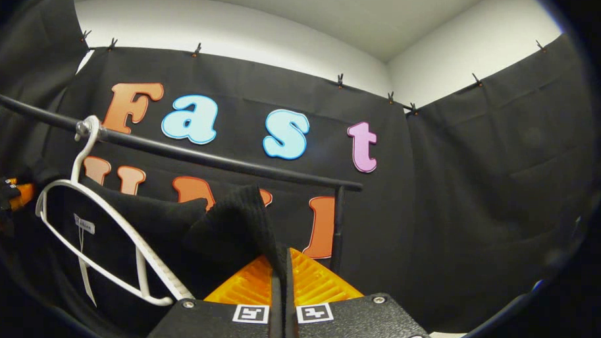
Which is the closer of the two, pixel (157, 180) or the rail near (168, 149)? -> The rail near (168, 149) is nearer.
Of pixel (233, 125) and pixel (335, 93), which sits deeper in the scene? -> Pixel (335, 93) is deeper.
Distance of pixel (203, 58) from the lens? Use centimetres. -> Its depth is about 83.7cm.
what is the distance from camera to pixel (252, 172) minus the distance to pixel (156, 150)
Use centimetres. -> I'd say 7.6cm.
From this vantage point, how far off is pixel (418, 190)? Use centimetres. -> Estimated at 111.8cm.
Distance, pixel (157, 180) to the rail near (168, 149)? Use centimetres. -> It comes to 62.0cm.
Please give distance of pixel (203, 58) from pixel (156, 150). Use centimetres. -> 92.7cm
